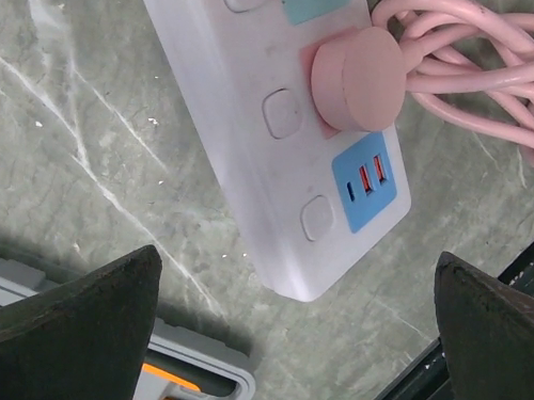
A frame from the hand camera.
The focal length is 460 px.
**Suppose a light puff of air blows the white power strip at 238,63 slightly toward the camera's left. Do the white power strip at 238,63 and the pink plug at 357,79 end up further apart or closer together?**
further apart

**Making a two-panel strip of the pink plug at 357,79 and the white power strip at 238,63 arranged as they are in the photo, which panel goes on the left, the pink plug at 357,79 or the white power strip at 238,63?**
the white power strip

